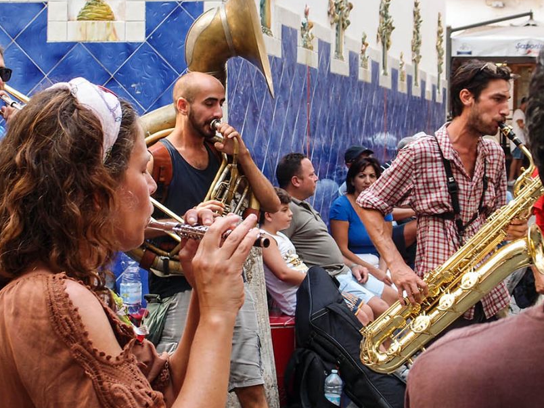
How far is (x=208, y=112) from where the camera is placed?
15.8 feet

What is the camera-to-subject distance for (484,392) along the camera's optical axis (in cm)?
126

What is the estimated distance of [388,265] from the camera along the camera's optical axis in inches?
194

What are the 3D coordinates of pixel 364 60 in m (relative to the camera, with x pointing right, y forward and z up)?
(0.87, 10.49, 1.35)

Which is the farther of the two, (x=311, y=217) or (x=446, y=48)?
(x=446, y=48)

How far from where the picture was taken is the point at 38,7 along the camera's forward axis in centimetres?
620

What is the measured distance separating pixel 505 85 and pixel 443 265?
2.78 feet

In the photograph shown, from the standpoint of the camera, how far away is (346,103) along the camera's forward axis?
9631 millimetres

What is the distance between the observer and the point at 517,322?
4.26 ft

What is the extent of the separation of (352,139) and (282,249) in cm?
356

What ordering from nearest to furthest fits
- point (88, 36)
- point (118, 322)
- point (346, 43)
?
point (118, 322) → point (88, 36) → point (346, 43)

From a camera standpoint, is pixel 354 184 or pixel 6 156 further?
pixel 354 184

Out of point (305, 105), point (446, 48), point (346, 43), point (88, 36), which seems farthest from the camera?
point (446, 48)

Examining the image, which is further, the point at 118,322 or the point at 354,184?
the point at 354,184

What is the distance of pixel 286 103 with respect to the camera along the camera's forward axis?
751 centimetres

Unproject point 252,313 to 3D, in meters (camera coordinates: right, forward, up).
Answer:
(-0.09, 4.82, -0.47)

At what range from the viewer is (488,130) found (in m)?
4.82

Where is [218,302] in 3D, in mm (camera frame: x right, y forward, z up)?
(-93, 1971, -173)

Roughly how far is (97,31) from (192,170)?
1.69m

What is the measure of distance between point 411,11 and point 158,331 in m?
9.29

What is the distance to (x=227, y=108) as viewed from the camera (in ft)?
20.0

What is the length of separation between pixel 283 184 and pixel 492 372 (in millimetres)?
5932

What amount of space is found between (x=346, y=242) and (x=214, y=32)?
3085 mm
